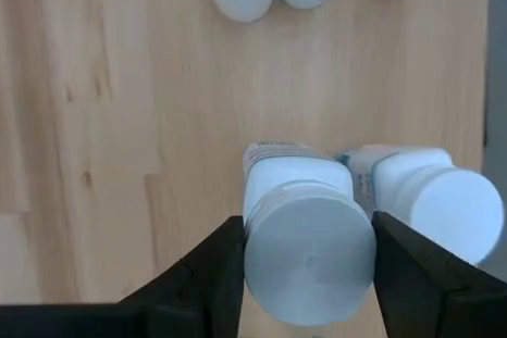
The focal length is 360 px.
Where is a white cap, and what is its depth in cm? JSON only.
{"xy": [449, 207], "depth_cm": 13.1}
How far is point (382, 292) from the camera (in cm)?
7.9
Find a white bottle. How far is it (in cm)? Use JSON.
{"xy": [309, 229], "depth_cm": 9.2}
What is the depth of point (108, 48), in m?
0.322
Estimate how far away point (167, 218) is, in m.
0.347
